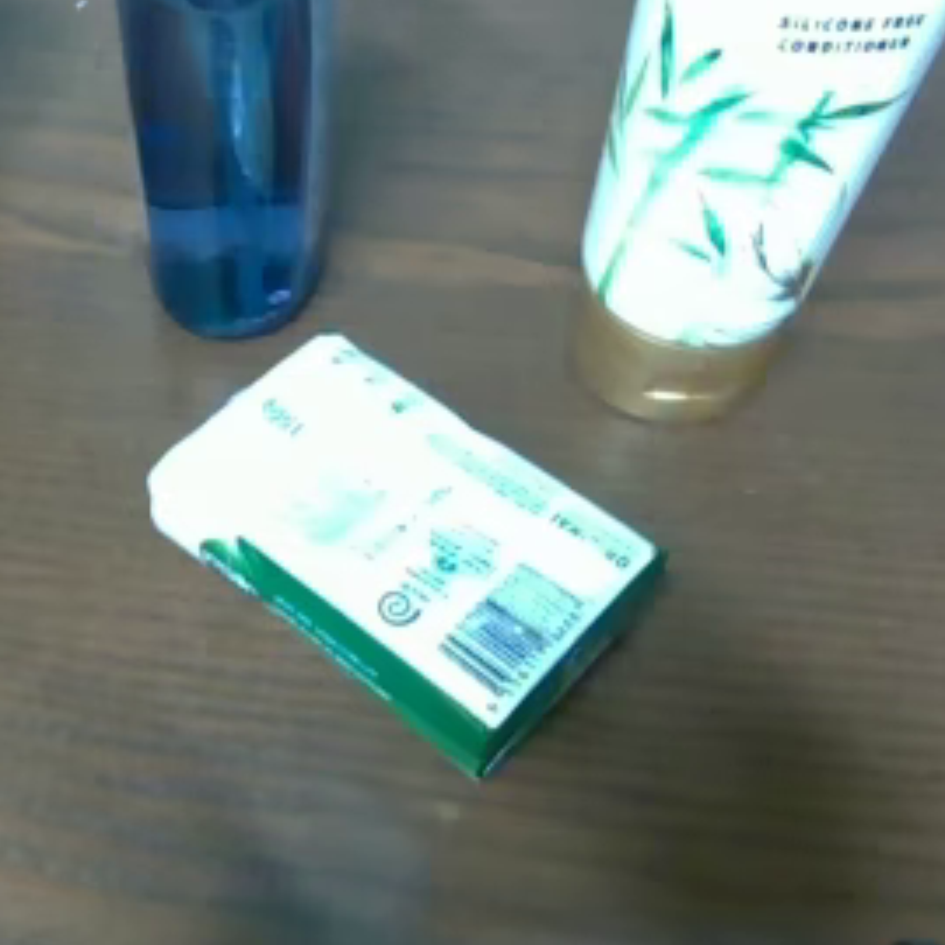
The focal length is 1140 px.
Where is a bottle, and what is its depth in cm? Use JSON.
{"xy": [775, 71], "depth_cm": 19.3}
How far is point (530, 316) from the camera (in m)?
0.287
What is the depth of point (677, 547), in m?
0.248
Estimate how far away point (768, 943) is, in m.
0.201
